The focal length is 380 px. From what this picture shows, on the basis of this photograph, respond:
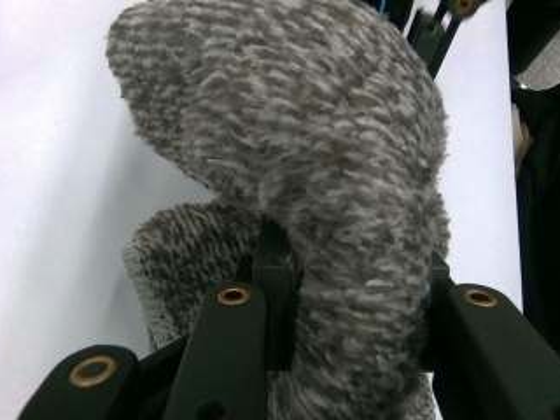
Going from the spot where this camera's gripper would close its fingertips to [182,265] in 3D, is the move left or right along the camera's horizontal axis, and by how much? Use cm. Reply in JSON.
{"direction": "left", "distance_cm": 4.4}

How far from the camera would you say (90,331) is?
0.152m

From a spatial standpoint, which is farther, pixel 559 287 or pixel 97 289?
pixel 559 287

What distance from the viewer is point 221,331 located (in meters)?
0.063

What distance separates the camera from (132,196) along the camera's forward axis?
0.551 ft

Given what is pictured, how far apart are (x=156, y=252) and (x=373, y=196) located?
2.96 inches

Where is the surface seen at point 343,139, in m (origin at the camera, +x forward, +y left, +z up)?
(0.069, -0.012, 0.013)

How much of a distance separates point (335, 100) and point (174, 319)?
0.081m

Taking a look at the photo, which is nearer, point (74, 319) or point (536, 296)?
point (74, 319)

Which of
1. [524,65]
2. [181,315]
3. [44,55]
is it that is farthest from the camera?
[524,65]

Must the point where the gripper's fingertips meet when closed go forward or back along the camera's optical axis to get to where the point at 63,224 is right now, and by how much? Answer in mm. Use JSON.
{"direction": "forward", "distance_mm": 49}

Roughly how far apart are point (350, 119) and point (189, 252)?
6.8 cm

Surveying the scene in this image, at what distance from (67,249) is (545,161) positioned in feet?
1.046

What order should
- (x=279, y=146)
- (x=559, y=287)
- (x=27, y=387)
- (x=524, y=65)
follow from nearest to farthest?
1. (x=279, y=146)
2. (x=27, y=387)
3. (x=559, y=287)
4. (x=524, y=65)

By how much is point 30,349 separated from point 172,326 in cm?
7.3

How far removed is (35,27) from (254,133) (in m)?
0.168

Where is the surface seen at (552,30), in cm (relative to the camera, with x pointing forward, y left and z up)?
(38.0, -28.5, 18.8)

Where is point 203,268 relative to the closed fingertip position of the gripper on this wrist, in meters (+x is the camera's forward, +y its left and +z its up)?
(0.001, 0.038, -0.010)

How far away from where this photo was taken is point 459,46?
0.680 ft

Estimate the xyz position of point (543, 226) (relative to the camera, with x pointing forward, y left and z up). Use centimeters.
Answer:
(25.4, -18.4, -1.2)

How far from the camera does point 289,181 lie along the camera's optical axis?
0.244ft

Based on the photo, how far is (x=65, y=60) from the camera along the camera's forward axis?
0.179 metres

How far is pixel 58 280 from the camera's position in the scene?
6.13 inches

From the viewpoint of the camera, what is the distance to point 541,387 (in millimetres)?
49

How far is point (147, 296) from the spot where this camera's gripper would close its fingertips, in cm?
5.9

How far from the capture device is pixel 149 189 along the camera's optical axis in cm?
17.0
